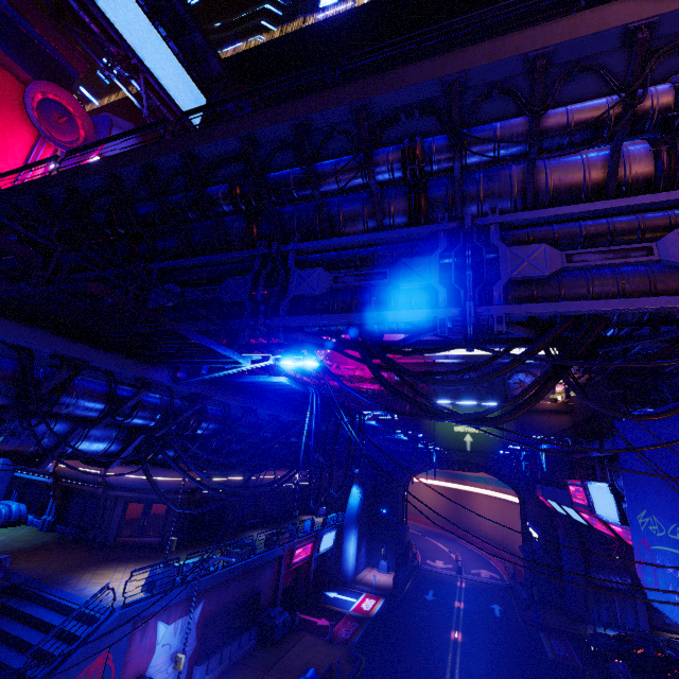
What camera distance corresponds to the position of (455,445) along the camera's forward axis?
38.0 metres

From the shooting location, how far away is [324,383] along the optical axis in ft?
48.8

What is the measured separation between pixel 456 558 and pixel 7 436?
164ft

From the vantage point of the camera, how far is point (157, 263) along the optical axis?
36.2 ft

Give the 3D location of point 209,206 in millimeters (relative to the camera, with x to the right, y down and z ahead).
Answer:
(-3834, -3928, 10016)

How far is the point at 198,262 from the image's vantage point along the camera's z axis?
408 inches

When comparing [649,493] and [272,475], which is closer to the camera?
[649,493]

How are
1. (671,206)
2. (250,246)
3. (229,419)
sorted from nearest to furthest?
(671,206) → (229,419) → (250,246)

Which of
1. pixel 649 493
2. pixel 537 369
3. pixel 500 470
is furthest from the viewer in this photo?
pixel 537 369

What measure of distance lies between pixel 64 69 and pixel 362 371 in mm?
35811

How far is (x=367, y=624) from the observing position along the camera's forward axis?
24500 millimetres

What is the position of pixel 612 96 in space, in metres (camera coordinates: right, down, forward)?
(5.35, -4.77, 6.65)

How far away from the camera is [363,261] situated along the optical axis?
29.1 ft

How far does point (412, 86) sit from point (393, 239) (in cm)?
310

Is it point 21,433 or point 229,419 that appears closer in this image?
point 21,433

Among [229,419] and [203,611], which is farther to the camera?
[203,611]

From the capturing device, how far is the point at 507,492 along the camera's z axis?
45844 millimetres

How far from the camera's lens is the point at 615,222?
6.98 m

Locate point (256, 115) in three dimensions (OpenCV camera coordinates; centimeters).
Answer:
(-212, -572, 866)

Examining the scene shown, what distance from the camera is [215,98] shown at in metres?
30.8

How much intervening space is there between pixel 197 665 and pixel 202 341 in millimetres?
19695

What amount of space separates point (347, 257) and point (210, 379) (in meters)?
4.59

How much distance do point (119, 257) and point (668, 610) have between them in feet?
70.8
